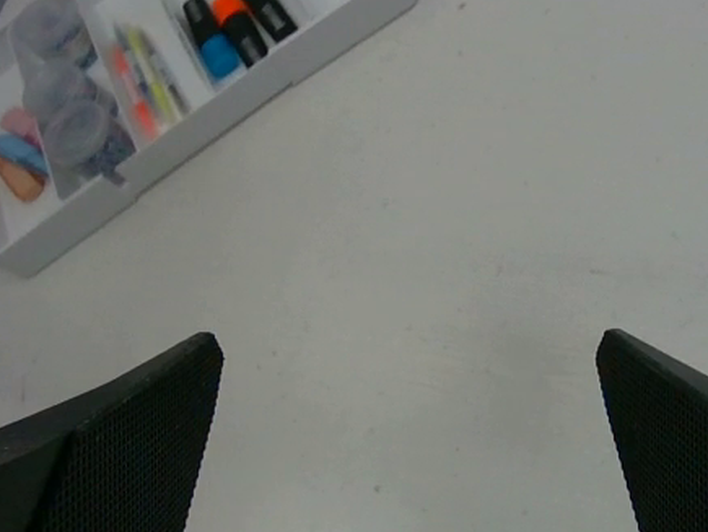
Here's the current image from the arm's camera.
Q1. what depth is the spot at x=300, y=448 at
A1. 43.4 centimetres.

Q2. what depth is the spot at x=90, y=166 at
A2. 55.5 centimetres.

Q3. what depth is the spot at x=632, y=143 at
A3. 41.5 centimetres.

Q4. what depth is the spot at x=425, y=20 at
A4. 52.3 centimetres.

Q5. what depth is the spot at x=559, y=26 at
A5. 46.9 centimetres.

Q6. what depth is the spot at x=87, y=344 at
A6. 54.1 centimetres.

